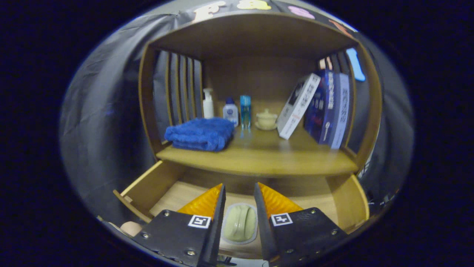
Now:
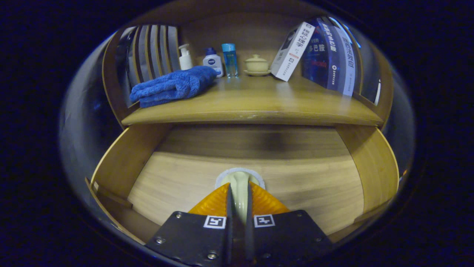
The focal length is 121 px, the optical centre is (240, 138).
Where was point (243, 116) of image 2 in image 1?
[253, 174]
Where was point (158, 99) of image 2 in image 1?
[191, 147]
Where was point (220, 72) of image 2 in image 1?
[236, 122]
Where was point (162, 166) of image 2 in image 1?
[184, 193]
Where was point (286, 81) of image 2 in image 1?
[287, 139]
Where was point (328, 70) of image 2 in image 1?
[322, 128]
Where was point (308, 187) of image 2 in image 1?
hidden
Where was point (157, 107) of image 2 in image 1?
[190, 152]
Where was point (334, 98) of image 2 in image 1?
[323, 155]
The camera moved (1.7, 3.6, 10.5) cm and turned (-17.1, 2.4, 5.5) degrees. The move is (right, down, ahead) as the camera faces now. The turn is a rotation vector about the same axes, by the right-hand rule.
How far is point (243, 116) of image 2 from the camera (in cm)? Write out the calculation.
In image 1: (253, 174)
Lens distortion: too large to triangulate
Depth by eye ≈ 13.3 cm
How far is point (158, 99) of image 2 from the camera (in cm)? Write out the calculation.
In image 1: (191, 147)
Lens distortion: too large to triangulate
Depth by eye ≈ 18.3 cm
